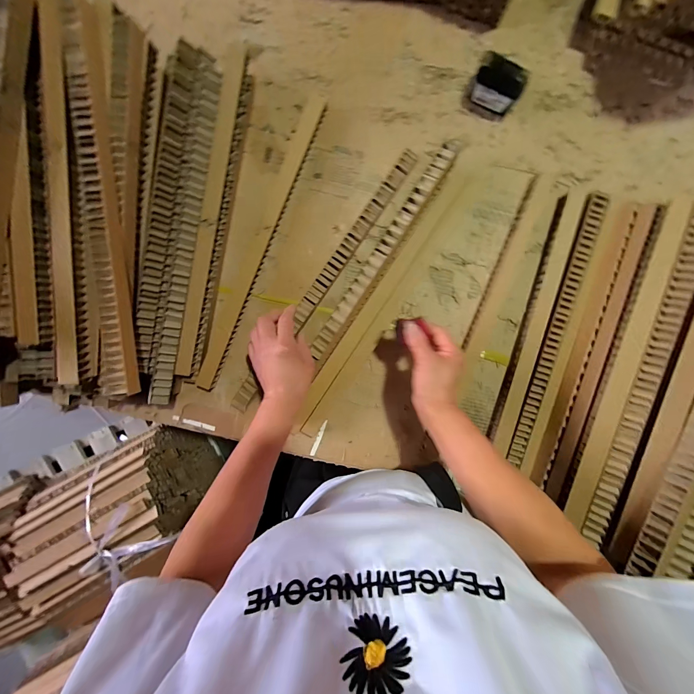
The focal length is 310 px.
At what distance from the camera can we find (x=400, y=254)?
0.500 meters

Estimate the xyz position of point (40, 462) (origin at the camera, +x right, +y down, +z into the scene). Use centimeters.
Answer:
(-108.5, 41.1, 108.5)

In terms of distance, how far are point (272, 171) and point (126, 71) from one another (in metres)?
0.211

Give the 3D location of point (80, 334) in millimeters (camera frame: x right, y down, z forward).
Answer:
(-359, -17, 412)

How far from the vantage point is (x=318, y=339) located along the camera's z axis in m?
0.481

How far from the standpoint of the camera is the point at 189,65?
1.498 ft

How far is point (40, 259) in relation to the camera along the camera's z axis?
406mm

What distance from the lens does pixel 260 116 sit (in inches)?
20.01

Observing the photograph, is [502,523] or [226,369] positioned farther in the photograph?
[226,369]

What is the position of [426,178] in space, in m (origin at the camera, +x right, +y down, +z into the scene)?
(0.120, -0.255, 0.462)

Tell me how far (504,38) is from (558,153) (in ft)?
0.685

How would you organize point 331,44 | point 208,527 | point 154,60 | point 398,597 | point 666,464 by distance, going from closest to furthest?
point 398,597, point 208,527, point 666,464, point 154,60, point 331,44

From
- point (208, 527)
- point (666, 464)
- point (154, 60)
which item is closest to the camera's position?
point (208, 527)

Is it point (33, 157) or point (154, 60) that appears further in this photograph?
point (154, 60)

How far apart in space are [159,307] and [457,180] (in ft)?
1.696

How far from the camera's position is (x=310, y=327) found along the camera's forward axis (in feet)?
1.700

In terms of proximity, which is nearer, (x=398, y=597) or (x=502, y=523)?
(x=398, y=597)

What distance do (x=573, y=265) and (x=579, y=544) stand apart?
39.8 cm

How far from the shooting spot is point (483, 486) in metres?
0.344

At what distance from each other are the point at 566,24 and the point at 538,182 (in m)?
0.272

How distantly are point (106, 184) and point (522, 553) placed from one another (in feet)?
2.119

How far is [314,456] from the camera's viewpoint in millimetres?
536

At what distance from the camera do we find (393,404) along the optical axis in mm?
533
